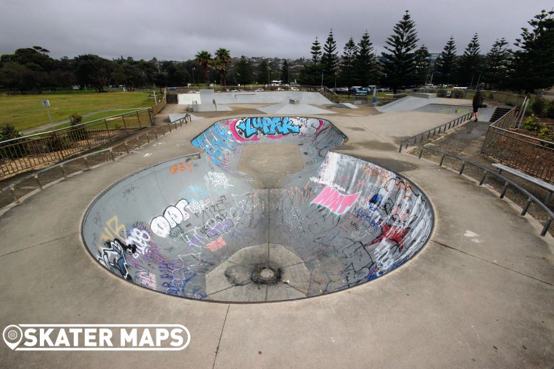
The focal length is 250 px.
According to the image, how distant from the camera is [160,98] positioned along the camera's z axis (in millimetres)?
49125

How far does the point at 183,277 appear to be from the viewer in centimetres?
898

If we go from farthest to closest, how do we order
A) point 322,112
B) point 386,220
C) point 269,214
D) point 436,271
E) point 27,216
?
point 322,112
point 269,214
point 386,220
point 27,216
point 436,271

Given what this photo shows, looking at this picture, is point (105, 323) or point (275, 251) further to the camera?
point (275, 251)

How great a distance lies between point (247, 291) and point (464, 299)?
6355mm

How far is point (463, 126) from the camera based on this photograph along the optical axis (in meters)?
20.3

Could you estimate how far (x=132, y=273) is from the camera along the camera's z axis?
7930 millimetres

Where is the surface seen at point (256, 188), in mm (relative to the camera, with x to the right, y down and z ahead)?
(-1200, 210, 14859)

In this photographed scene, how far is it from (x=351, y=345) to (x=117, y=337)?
3.96 metres

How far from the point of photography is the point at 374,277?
8133 millimetres

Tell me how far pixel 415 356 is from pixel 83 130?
19.7 meters

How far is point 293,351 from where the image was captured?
4.06 metres

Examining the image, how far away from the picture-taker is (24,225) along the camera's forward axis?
24.5ft

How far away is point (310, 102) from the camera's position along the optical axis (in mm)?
41969

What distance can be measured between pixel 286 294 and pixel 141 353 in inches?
217

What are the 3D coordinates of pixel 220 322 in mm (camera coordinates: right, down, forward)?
(-1029, 2534, 4586)

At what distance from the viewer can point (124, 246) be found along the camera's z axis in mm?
8672

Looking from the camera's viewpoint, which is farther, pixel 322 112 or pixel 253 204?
pixel 322 112

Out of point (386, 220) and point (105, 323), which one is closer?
point (105, 323)

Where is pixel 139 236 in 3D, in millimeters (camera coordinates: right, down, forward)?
(-5298, 2013, 9633)

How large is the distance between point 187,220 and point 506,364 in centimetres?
1118

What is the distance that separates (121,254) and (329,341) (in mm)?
7308

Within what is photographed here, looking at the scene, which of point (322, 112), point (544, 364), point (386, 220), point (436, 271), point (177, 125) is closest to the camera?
point (544, 364)
